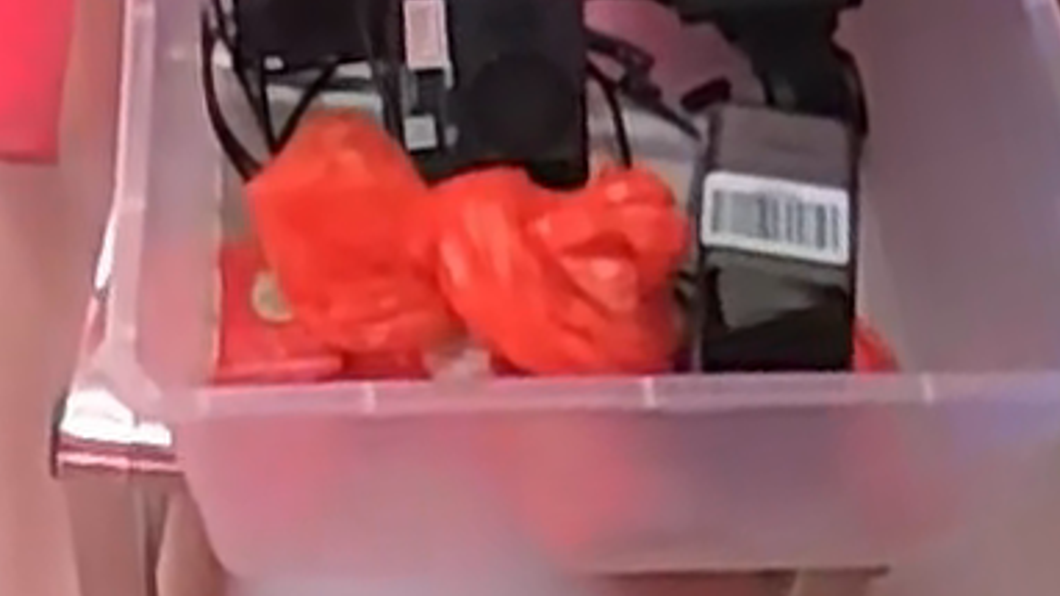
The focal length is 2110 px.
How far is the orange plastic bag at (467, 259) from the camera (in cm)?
71.3
